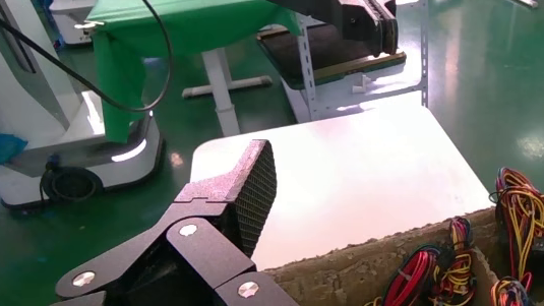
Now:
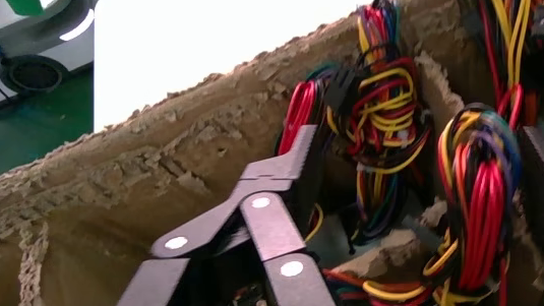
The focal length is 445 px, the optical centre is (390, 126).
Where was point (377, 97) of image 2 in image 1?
[455, 266]
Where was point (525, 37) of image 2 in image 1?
[529, 250]
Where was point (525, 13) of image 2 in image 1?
[530, 240]
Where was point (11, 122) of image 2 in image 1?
[27, 223]
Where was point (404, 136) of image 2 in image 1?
[463, 289]
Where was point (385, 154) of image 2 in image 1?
[452, 296]
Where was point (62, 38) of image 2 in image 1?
[113, 158]
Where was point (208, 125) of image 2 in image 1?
[363, 264]
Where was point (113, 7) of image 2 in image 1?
[208, 156]
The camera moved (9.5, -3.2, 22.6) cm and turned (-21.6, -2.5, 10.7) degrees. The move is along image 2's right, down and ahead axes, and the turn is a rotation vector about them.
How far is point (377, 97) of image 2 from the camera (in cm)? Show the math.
Match in image 1: (455, 266)
Lens distortion: small
Corrected for the turn = (455, 266) rotated by (21.6, 2.5, -10.7) degrees = (481, 79)
Disparity in x = 481 - 377 = 104 px
Pixels from centre = 481 - 390 = 91 px
Depth = (focal length × move right - pixels from centre × move ahead) / disparity = (445 × 9.5 - 91 × 22.6) / 104 = (4227.5 - 2056.6) / 104 = 2170.9 / 104 = 20.9 cm
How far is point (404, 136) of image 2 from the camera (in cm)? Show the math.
Match in image 1: (463, 289)
Lens distortion: small
Corrected for the turn = (463, 289) rotated by (21.6, 2.5, -10.7) degrees = (491, 99)
Disparity in x = 491 - 404 = 87 px
Pixels from centre = 491 - 390 = 101 px
Depth = (focal length × move right - pixels from centre × move ahead) / disparity = (445 × 9.5 - 101 × 22.6) / 87 = (4227.5 - 2282.6) / 87 = 1944.9 / 87 = 22.4 cm
